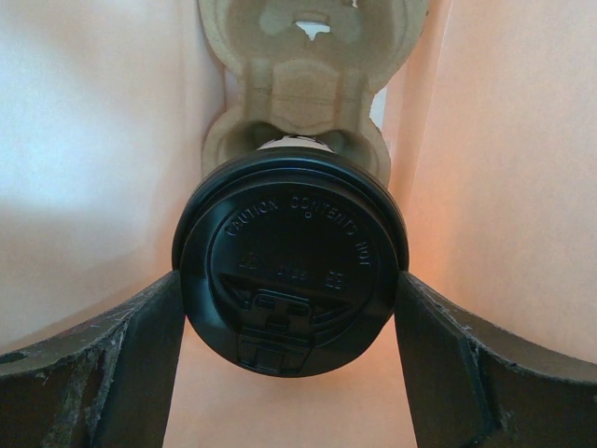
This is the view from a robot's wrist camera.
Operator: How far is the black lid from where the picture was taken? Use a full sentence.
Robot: In camera coordinates, the black lid has a depth of 13.6 cm.
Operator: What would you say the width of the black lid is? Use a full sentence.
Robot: The estimated width of the black lid is 7.8 cm.
